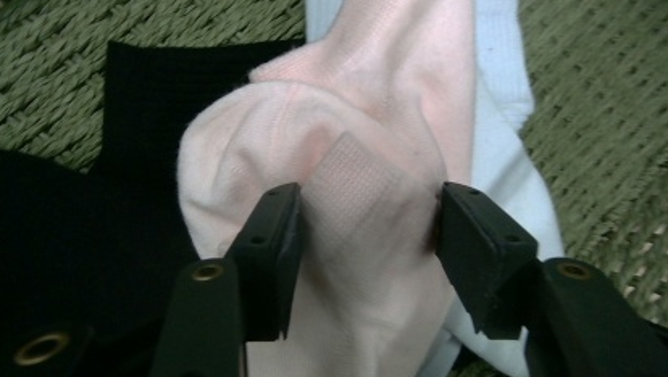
How much is the distance from the black cloth near x=116, y=195 to the spot at x=29, y=352, in inches? 2.7
Compute the depth of the spot at x=212, y=310 in camera coordinates. Use inches. 2.1
depth of the spot at x=509, y=361
Use inches. 5.0
Of the two, the black cloth near x=116, y=195 and the spot at x=29, y=352, which one is farther back? black cloth near x=116, y=195
please estimate depth for the spot at x=547, y=229
Use inches. 5.9
Tell which is farther away: the spot at x=308, y=115 or the spot at x=113, y=300. spot at x=113, y=300
Please tell me the depth of the spot at x=157, y=268 as seen from the camera. Use inches. 4.7
The spot at x=308, y=115 and the spot at x=212, y=310: distance, in inches? 2.0
